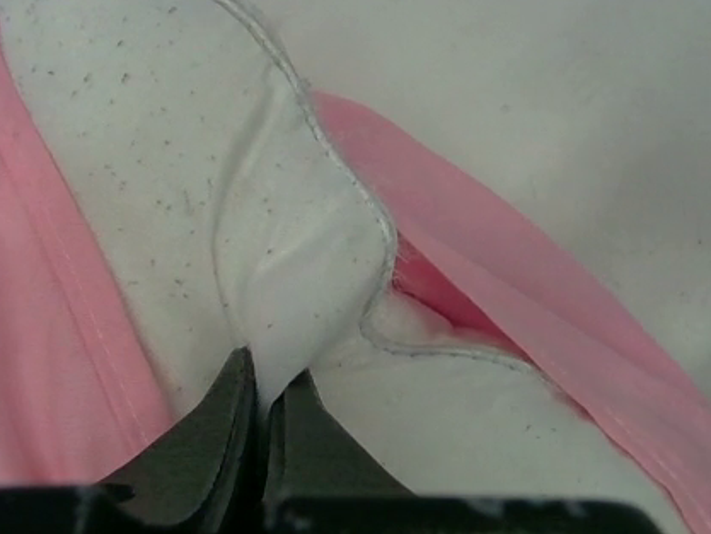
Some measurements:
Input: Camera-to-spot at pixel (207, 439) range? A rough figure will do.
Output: Approximately 93 mm.
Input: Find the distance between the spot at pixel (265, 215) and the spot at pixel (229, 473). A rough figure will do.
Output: Close to 66 mm.
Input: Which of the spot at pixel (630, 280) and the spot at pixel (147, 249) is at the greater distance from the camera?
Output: The spot at pixel (630, 280) lies farther out.
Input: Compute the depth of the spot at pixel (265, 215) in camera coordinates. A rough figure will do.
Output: About 137 mm from the camera.
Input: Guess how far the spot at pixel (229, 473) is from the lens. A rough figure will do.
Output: Looks like 82 mm.
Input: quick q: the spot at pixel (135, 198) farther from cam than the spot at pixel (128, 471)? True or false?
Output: True
